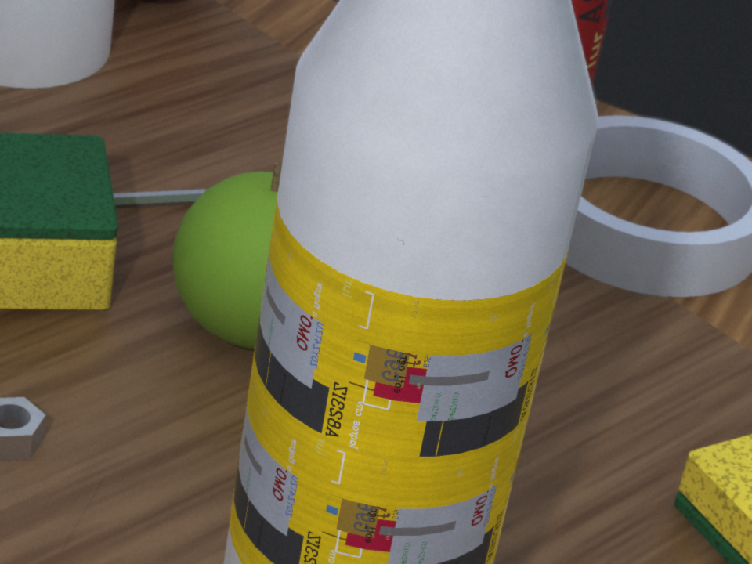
**What is the depth separation between the spot at pixel 285,254 and the spot at pixel 584,417, the farther of the two? Answer in a sentence.**
I'd say 8.0 inches.

**What is the depth separation between the spot at pixel 224,526 and the spot at pixel 293,23, the farther of the two? Answer in a sentence.**
I'd say 11.0 inches.

**What is the depth separation between the spot at pixel 620,436 and the spot at pixel 144,135, the farther of the two? Answer in a sentence.**
I'd say 4.5 inches.

**Depth of the spot at pixel 746,483 from the viewer? Tell me briefly.**
About 27.3 inches.

